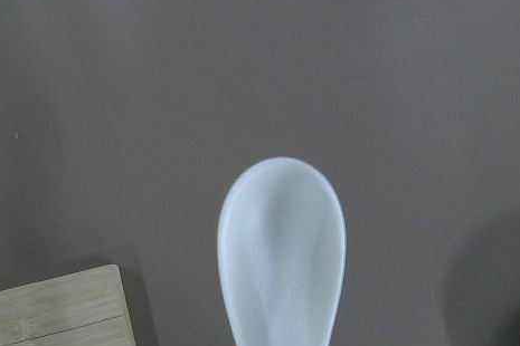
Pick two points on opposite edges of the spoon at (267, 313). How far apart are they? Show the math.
Actual size ≈ 4.1 cm
Edge pixels: (227, 313), (334, 313)
Apparent size = 334 - 227 = 107 px
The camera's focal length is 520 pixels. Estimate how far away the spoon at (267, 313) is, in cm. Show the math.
Distance from the camera = focal length * actual size / apparent size = 520 * 4.1 / 107 = 19.9 cm
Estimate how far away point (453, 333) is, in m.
0.351
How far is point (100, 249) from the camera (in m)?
0.346
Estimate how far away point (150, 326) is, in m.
0.342
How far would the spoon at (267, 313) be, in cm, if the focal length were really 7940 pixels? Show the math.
Distance from the camera = focal length * actual size / apparent size = 7940 * 4.1 / 107 = 304.2 cm
